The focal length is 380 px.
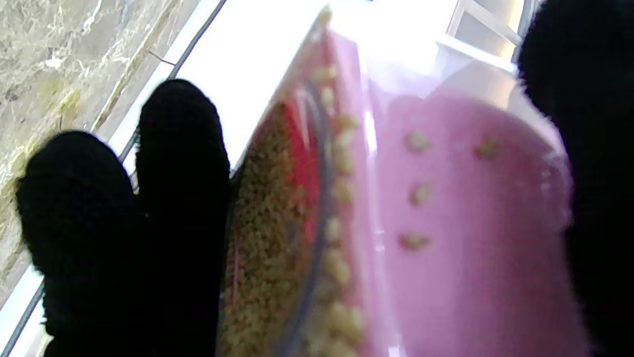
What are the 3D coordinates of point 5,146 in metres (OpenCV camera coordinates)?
(-0.223, -0.023, 0.264)

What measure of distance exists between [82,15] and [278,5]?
1.177 ft

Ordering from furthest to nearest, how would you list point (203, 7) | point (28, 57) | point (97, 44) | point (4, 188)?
point (203, 7)
point (97, 44)
point (4, 188)
point (28, 57)

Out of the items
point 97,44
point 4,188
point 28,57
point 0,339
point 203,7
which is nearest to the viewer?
point 28,57

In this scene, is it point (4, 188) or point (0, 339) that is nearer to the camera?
point (4, 188)

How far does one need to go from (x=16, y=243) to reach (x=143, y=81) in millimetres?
248

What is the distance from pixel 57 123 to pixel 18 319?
0.22 metres

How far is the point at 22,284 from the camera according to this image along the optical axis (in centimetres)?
39.1

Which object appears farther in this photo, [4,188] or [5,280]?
[5,280]

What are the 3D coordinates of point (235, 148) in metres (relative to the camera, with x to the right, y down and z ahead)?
(-0.107, -0.038, 0.495)

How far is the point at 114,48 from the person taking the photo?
1.197 ft

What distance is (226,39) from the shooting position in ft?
1.84

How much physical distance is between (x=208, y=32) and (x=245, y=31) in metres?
0.05

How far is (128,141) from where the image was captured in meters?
0.47

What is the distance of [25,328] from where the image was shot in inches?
15.09

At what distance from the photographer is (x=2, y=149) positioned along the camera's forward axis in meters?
0.26

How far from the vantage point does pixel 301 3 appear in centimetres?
59.7

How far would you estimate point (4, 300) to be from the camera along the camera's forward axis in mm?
377

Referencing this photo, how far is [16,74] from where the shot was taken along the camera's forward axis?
0.792 feet

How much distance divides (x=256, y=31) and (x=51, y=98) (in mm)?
336

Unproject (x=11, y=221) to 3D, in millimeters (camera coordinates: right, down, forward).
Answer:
(-266, 37, 318)

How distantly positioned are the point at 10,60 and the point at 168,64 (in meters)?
0.32

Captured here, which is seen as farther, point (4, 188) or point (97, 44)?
point (97, 44)
